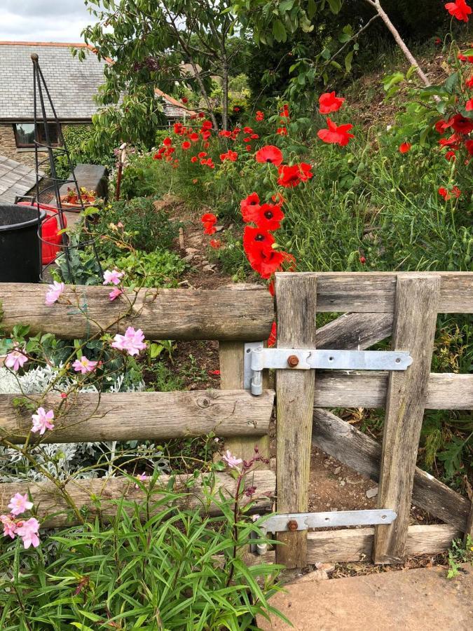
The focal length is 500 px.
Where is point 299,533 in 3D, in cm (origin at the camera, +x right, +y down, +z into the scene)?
(26, 91, 207)

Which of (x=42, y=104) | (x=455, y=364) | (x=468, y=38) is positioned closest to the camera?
(x=455, y=364)

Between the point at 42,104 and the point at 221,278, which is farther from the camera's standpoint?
the point at 221,278

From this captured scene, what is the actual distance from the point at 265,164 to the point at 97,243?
5.76 ft

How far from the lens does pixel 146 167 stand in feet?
34.6

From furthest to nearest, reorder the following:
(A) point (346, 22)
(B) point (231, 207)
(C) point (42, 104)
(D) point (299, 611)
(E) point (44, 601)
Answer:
(A) point (346, 22) > (B) point (231, 207) > (C) point (42, 104) > (D) point (299, 611) > (E) point (44, 601)

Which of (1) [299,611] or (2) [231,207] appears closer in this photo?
(1) [299,611]

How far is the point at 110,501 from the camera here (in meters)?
1.82

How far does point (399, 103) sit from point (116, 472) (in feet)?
16.3

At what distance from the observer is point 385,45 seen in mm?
8312

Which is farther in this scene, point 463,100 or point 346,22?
point 346,22

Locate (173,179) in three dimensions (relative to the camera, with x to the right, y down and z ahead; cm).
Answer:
(-101, -219, 796)

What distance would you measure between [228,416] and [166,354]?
6.36ft

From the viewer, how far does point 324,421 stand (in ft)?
6.53

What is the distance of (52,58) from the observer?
79.8 feet

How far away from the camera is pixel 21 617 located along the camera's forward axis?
1.53m

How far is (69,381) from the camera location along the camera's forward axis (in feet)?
8.20

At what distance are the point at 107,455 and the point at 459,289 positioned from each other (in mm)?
1858

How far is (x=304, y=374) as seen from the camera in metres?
1.80

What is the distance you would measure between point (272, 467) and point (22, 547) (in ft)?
3.48

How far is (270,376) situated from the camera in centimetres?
198

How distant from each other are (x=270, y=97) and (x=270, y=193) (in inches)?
252

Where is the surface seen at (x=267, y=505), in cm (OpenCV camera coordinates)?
(13, 77, 201)
